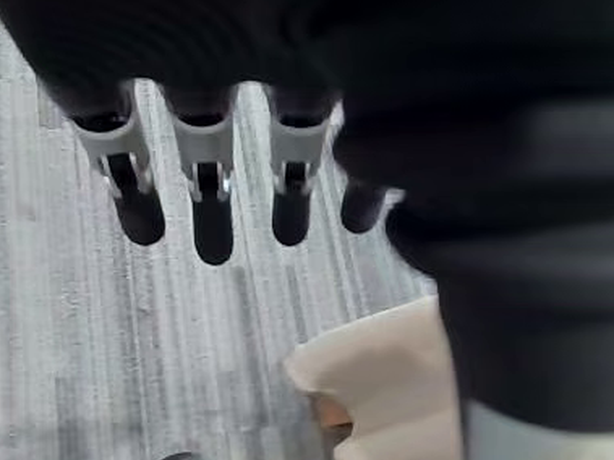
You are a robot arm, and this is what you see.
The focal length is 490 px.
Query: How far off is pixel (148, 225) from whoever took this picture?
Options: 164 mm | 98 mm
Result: 164 mm
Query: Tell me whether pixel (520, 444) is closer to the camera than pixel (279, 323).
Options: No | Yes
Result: Yes
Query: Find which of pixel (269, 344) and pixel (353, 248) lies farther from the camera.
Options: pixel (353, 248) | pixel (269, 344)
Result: pixel (353, 248)
